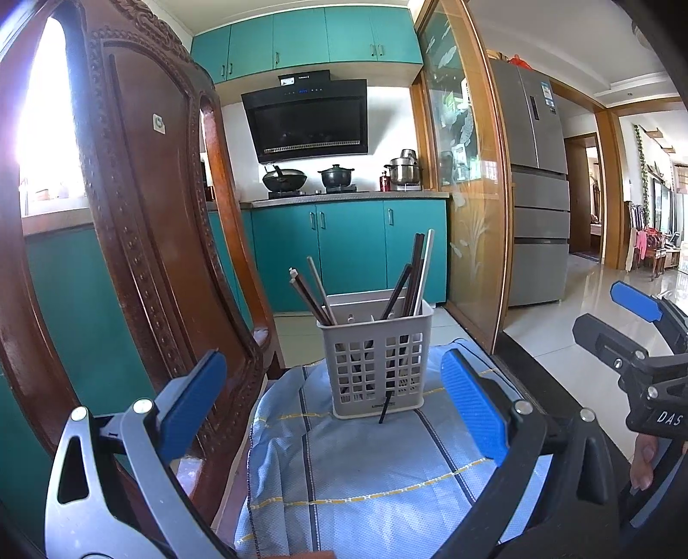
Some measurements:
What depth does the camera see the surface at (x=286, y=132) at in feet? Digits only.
5.6
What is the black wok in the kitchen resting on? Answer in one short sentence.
The wok is on a stove on the kitchen counter.
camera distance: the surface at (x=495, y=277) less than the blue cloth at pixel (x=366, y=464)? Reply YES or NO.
NO
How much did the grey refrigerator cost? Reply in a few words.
Can't tell from the photo.
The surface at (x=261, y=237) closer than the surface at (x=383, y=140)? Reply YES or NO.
YES
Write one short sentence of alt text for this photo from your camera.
A gripper's blue-padded fingers frame a plastic basket of chopsticks on a carved wooden chair, with a teal kitchen behind.
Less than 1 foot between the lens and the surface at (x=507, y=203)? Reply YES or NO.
NO
